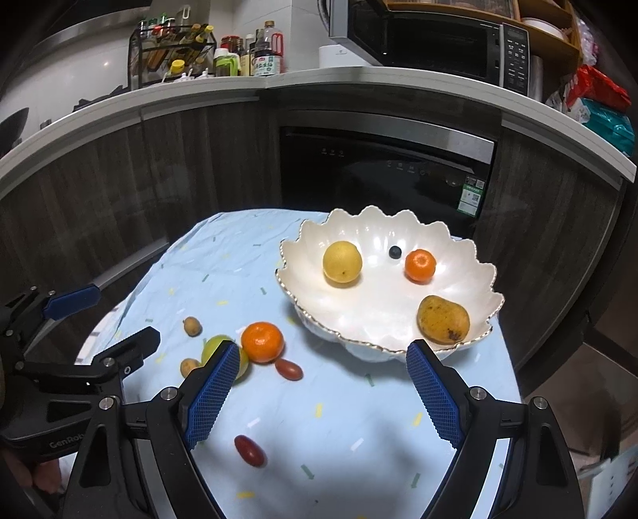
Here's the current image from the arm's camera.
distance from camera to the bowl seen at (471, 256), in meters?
Close to 0.316 m.

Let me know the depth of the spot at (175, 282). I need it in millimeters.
Maybe 338 mm.

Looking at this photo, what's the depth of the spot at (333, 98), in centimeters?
Approximately 50.1 cm.

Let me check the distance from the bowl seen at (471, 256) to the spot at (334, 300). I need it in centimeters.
Approximately 21.3 cm.

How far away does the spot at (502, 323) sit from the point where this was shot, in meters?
0.527 m.

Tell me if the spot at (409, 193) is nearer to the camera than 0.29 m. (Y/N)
N

